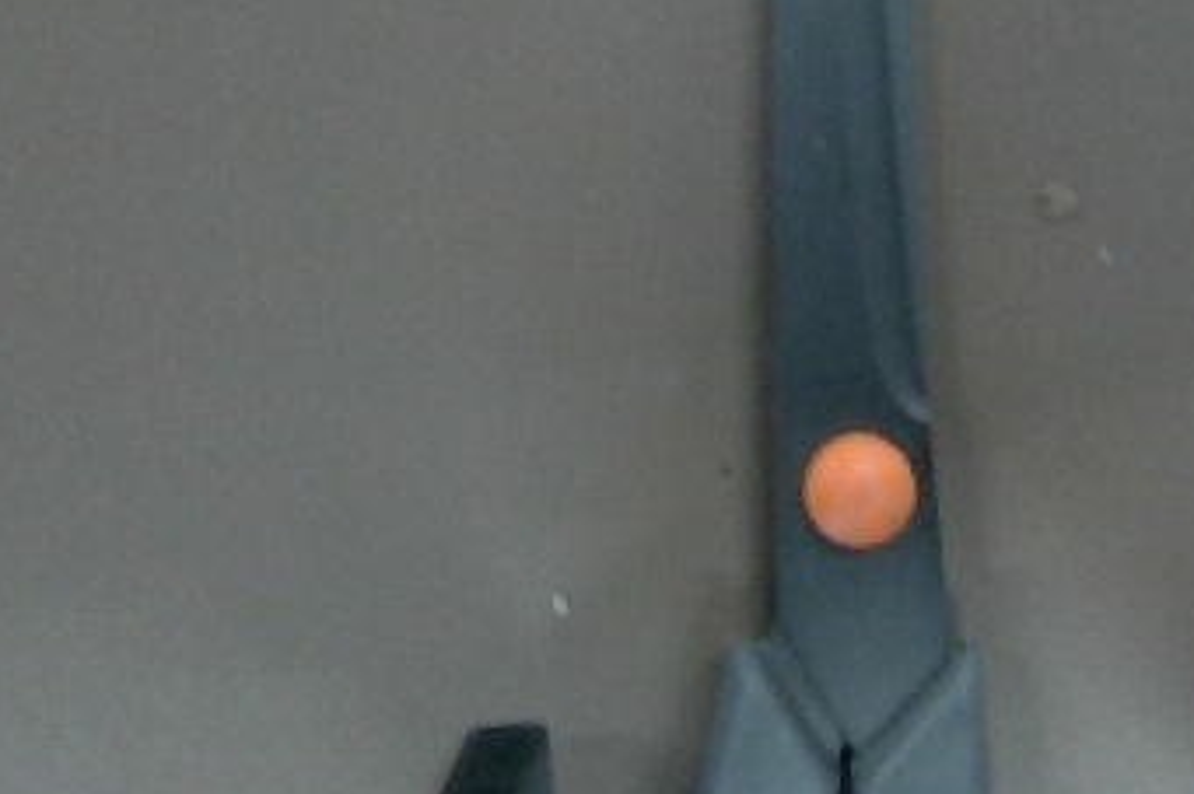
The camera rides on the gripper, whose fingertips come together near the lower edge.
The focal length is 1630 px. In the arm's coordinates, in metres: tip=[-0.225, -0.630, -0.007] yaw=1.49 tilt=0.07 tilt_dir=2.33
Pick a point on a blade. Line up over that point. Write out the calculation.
Blade: at (863, 617)
Where the gripper would land: (926, 780)
Offset right in the picture ≈ -0.007 m
Offset up in the picture ≈ 0.020 m
Picture right, in the arm's axes = (cos(yaw), sin(yaw)) = (cos(1.49), sin(1.49)) = (0.081, 0.997)
Picture up, in the arm's axes = (-sin(yaw), cos(yaw)) = (-0.997, 0.081)
Move = offset right × picture right + offset up × picture up = -0.007 × (0.081, 0.997) + 0.020 × (-0.997, 0.081) = (-0.021, -0.005) m
Target = tip + move = (-0.225, -0.630) + (-0.021, -0.005) = (-0.246, -0.635) m
Length of the move = √((-0.021)² + (-0.005)²) = 0.022 m
Already lined up (within 0.02 m)? 0.022 ≥ 0.02, so no
